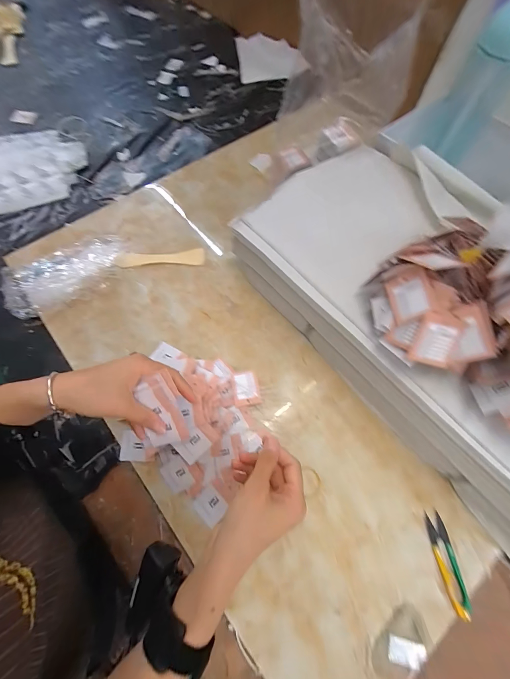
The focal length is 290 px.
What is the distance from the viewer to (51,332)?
463 millimetres

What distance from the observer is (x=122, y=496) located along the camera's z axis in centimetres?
37.4

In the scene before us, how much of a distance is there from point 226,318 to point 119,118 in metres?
0.65

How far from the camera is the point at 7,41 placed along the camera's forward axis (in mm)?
860

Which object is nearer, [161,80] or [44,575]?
[44,575]

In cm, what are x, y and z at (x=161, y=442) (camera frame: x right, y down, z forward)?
(-10.7, 11.9, 33.6)

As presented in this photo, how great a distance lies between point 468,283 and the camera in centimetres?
31.1

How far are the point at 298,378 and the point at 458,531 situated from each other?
0.27 metres

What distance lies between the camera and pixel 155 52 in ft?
2.71

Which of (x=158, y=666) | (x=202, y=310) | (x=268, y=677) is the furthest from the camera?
(x=202, y=310)

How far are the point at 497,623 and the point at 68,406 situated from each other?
1.797 feet

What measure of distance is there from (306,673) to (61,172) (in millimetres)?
875

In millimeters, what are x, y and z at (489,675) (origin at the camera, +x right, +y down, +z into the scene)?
(263, 377, 327)

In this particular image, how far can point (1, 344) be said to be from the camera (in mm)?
460

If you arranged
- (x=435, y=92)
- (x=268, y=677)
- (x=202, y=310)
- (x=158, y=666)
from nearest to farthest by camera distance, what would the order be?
(x=158, y=666), (x=268, y=677), (x=202, y=310), (x=435, y=92)

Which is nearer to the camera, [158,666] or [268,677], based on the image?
[158,666]

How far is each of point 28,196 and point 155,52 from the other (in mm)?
616

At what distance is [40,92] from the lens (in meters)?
0.76

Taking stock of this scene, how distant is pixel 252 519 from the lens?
262mm

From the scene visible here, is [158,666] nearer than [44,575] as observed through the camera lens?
Yes

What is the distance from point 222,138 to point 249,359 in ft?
1.75

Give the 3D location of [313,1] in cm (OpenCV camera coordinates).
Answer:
(6.5, -37.3, 32.2)

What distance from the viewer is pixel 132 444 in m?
0.39
